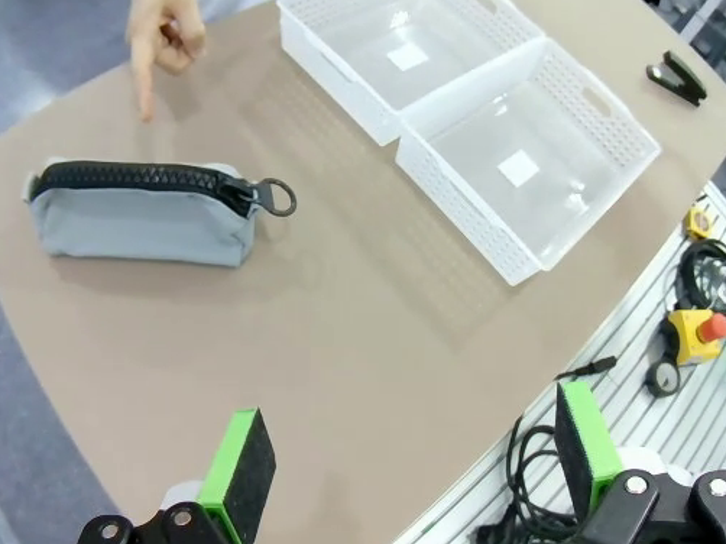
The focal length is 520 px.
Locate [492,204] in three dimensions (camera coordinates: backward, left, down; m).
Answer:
(-0.581, -0.147, -0.076)

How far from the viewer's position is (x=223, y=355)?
0.460 m

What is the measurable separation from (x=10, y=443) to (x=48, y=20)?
1.613 m

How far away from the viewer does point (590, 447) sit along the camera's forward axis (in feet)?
0.315

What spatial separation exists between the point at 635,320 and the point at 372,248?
46.4cm

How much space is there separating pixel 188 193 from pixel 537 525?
1.757ft

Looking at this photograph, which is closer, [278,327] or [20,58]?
[278,327]

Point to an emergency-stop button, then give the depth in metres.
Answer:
[696,333], 0.672 metres

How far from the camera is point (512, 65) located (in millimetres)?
612

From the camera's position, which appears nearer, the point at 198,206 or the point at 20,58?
the point at 198,206

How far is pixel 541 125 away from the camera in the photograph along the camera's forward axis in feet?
2.142

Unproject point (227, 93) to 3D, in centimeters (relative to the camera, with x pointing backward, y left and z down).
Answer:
(-57.5, 15.8, -20.8)

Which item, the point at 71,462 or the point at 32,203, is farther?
the point at 71,462

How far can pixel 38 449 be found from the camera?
1.153 metres

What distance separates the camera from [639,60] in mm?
783

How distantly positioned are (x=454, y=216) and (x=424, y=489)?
11.08 inches

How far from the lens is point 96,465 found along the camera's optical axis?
0.398 metres

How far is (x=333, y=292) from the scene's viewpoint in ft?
1.657
